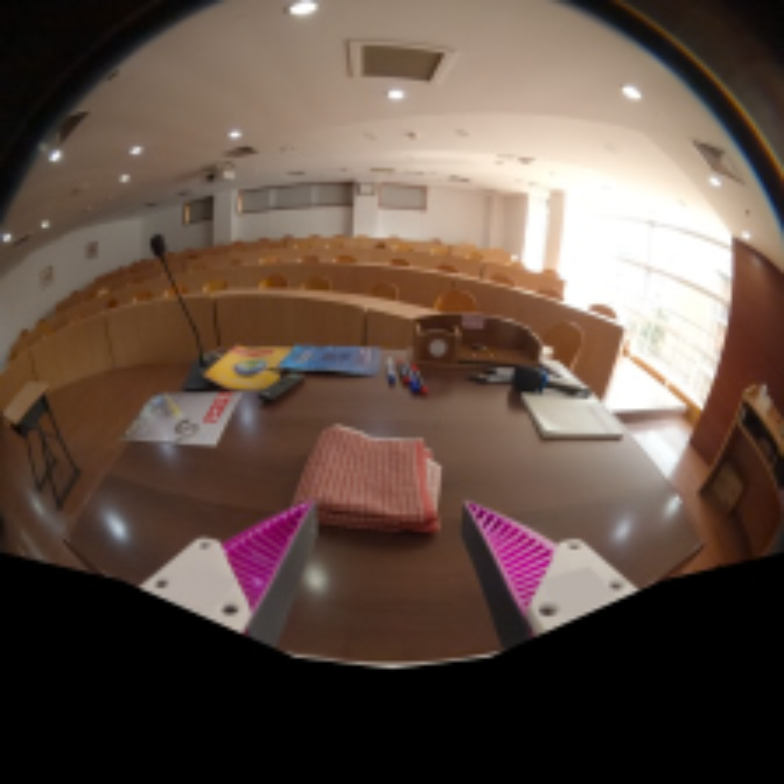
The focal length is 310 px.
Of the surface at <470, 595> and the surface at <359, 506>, the surface at <359, 506> is higher.
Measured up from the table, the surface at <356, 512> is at 0.034 m.
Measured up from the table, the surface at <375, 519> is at 0.029 m.
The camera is 0.364 m above the table.
